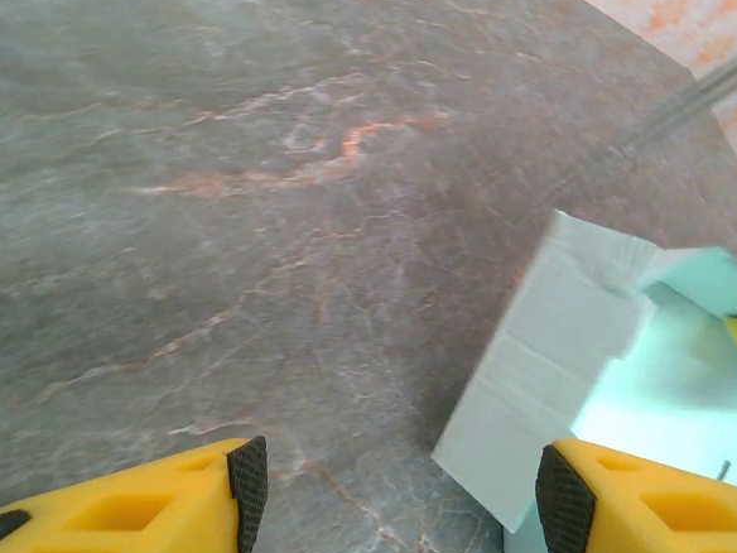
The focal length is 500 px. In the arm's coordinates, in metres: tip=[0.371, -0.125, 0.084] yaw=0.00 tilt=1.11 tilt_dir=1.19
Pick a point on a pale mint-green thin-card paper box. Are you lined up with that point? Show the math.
Pale mint-green thin-card paper box: at (612, 351)
Going straight down, the gripper lands at: (254, 498)
Offset right in the image ≈ 0.074 m
Offset up in the image ≈ 0.038 m
Image right, in the arm's axes = (cos(yaw), sin(yaw)) = (cos(0.00), sin(0.00)) = (1.000, 0.000)
Image up, in the arm's axes = (-sin(yaw), cos(yaw)) = (0.000, 1.000)
Move = offset right × image right + offset up × image up = 0.074 × (1.000, 0.000) + 0.038 × (0.000, 1.000) = (0.074, 0.038) m
New position = tip + move = (0.371, -0.125) + (0.074, 0.038) = (0.445, -0.087) m
Length of the move = √(0.074² + 0.038²) = 0.083 m
Lined up (within 0.02 m)? 0.083 ≥ 0.02, so no
